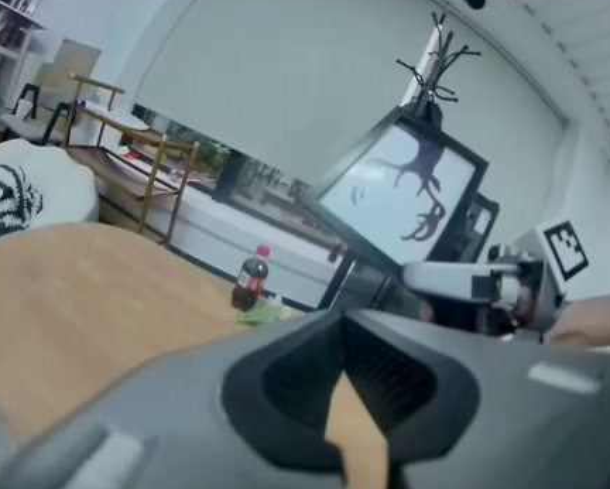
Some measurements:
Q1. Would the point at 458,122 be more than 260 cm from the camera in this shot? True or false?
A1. False

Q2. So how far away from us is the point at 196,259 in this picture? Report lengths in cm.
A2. 117.9 cm

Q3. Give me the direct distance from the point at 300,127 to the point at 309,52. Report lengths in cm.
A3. 49.6 cm

